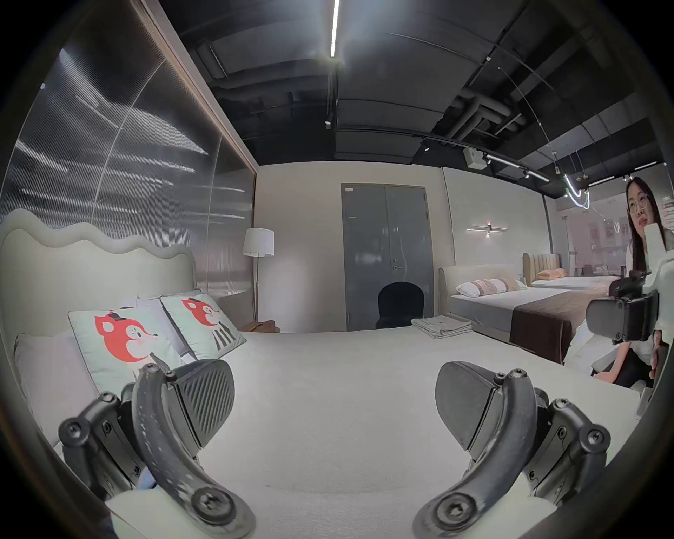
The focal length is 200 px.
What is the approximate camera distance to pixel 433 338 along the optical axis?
3.371ft

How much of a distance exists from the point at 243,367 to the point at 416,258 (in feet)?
9.409

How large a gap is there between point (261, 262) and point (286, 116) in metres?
2.618

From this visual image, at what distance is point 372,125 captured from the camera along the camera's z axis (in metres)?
2.119

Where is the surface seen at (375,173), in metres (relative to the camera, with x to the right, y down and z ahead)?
(0.622, -1.560, 3.001)

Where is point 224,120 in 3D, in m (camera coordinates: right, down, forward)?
(-1.268, -1.673, 1.599)

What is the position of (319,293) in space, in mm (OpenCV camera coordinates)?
(-266, 355, 2895)

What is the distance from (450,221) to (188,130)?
379.4 centimetres

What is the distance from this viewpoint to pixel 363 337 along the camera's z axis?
3.863 feet

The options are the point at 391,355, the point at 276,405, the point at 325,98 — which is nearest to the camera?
the point at 276,405

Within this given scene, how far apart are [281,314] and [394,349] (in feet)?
7.333

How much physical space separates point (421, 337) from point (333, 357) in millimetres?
553

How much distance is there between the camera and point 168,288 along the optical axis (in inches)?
38.57

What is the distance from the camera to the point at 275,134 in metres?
2.941

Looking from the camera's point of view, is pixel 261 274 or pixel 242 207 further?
pixel 261 274

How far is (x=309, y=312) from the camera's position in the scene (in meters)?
2.875

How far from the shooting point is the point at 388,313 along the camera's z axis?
1.994 metres

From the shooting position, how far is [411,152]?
2.687m

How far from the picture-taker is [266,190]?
292.0 cm

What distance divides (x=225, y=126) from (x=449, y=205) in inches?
140.22

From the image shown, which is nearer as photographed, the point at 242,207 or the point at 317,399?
the point at 317,399

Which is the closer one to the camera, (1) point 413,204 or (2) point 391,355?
(2) point 391,355

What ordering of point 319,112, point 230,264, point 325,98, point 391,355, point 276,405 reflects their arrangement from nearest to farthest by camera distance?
point 276,405, point 391,355, point 230,264, point 325,98, point 319,112
